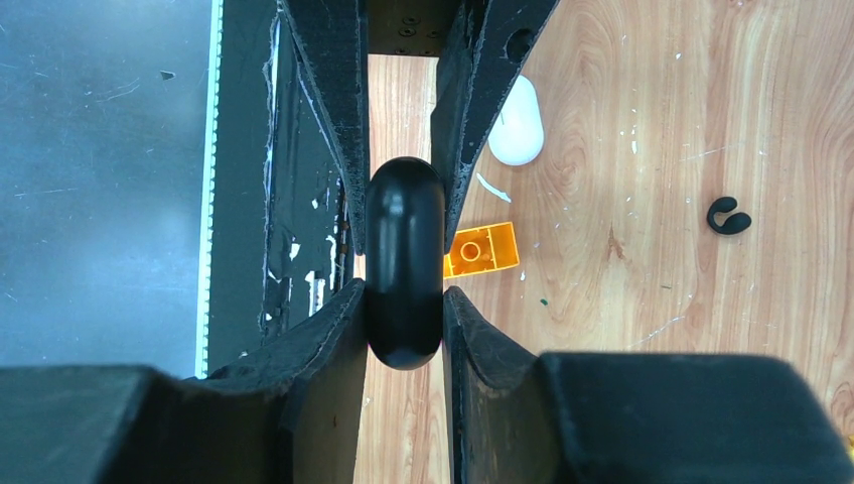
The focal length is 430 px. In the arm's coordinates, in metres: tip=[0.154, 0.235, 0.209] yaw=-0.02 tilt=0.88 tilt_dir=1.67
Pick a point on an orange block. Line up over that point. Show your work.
Orange block: pixel (481, 250)
Where the gripper would land: (405, 291)
Offset right in the picture ≈ 0.023 m
Offset up in the picture ≈ 0.008 m
Picture right, in the arm's axes = (cos(yaw), sin(yaw)) = (cos(-0.02), sin(-0.02)) = (1.000, -0.020)
Picture up, in the arm's axes = (-sin(yaw), cos(yaw)) = (0.020, 1.000)
Move = offset right * picture right + offset up * picture up = 0.023 * (1.000, -0.020) + 0.008 * (0.020, 1.000) = (0.023, 0.008) m
Target = tip + move = (0.154, 0.235) + (0.023, 0.008) = (0.177, 0.243) m
Length of the move = sqrt(0.023^2 + 0.008^2) = 0.024 m
Lined up to begin with (within 0.02 m)? 0.024 >= 0.02, so no
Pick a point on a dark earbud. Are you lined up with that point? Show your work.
Dark earbud: pixel (729, 216)
Where the gripper would land: (405, 291)
Offset right in the picture ≈ 0.196 m
Offset up in the picture ≈ 0.030 m
Picture right, in the arm's axes = (cos(yaw), sin(yaw)) = (cos(-0.02), sin(-0.02)) = (1.000, -0.020)
Picture up, in the arm's axes = (-sin(yaw), cos(yaw)) = (0.020, 1.000)
Move = offset right * picture right + offset up * picture up = 0.196 * (1.000, -0.020) + 0.030 * (0.020, 1.000) = (0.197, 0.026) m
Target = tip + move = (0.154, 0.235) + (0.197, 0.026) = (0.351, 0.261) m
Length of the move = sqrt(0.197^2 + 0.026^2) = 0.199 m
Lined up (within 0.02 m)? 0.199 >= 0.02, so no
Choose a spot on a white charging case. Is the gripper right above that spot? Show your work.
White charging case: pixel (516, 121)
Where the gripper would land: (405, 291)
Offset right in the picture ≈ 0.047 m
Offset up in the picture ≈ 0.099 m
Picture right, in the arm's axes = (cos(yaw), sin(yaw)) = (cos(-0.02), sin(-0.02)) = (1.000, -0.020)
Picture up, in the arm's axes = (-sin(yaw), cos(yaw)) = (0.020, 1.000)
Move = offset right * picture right + offset up * picture up = 0.047 * (1.000, -0.020) + 0.099 * (0.020, 1.000) = (0.049, 0.098) m
Target = tip + move = (0.154, 0.235) + (0.049, 0.098) = (0.203, 0.333) m
Length of the move = sqrt(0.049^2 + 0.098^2) = 0.110 m
Lined up (within 0.02 m)? 0.110 >= 0.02, so no
